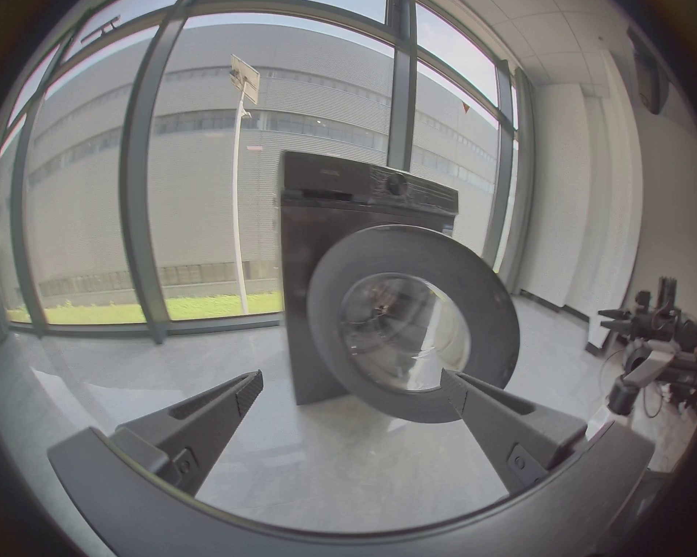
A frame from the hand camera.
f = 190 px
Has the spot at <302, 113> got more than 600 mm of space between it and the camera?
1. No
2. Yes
2. Yes
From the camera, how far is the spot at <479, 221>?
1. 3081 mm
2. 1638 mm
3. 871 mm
2. 1638 mm
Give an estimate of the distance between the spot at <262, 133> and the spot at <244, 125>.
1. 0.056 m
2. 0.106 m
2. 0.106 m
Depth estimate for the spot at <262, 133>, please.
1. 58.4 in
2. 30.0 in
2. 30.0 in
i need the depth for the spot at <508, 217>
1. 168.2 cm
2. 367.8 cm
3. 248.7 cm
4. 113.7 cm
1. 168.2 cm
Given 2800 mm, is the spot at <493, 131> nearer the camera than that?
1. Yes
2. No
1. Yes
